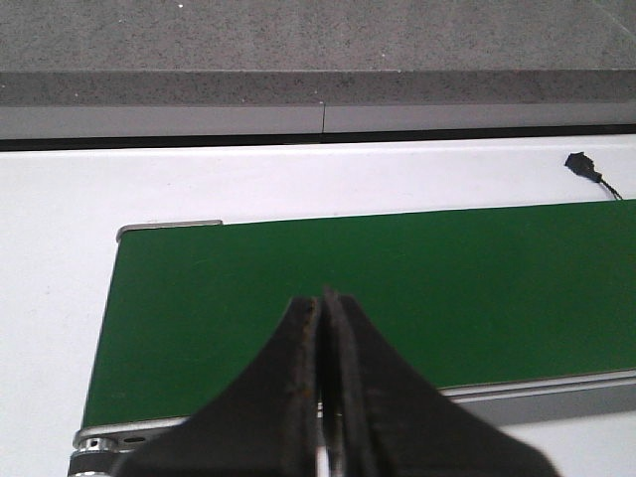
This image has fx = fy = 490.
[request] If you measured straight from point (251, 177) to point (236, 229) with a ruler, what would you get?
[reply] ~6.1 in
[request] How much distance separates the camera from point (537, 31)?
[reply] ~23.1 in
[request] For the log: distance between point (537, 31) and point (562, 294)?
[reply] ~14.7 in
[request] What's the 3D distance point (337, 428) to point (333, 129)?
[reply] ~19.8 in
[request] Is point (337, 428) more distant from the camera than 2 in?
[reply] yes
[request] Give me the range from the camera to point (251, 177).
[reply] ~20.8 in
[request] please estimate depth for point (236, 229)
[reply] ~15.0 in
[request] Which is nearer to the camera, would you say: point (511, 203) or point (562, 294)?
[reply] point (562, 294)
